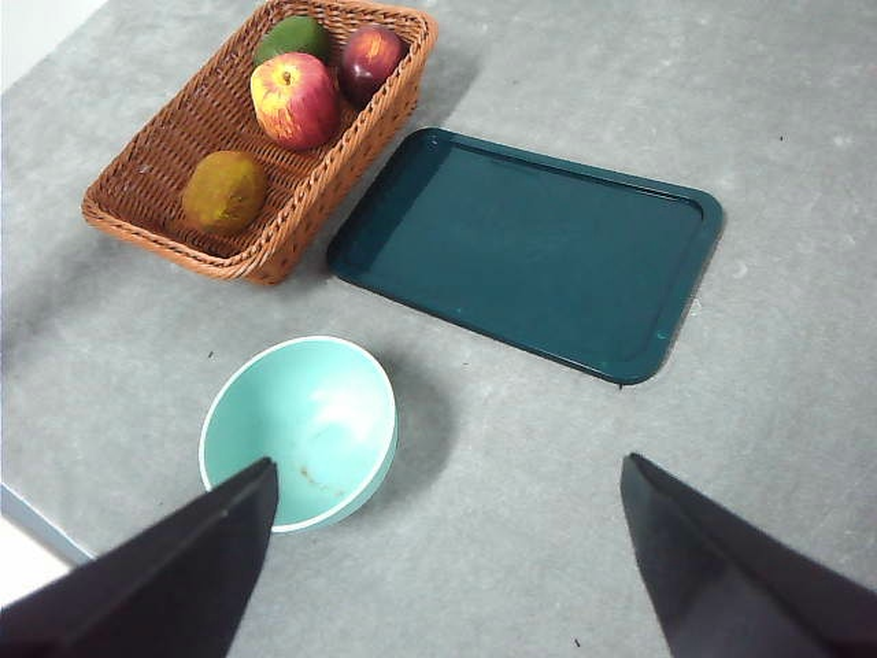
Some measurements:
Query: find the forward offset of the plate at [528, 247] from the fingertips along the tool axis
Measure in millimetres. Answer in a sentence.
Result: Ignoring sideways offset, the plate is ahead of the fingertips along the gripper's pointing direction by 343 mm.
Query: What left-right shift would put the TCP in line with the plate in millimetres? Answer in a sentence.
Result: The left-right offset of the plate with respect to the end effector is 58 mm to the right.
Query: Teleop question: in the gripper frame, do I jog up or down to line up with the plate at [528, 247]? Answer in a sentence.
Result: To aim directly at the plate at [528, 247], the end effector must shift, in its own frame, down.
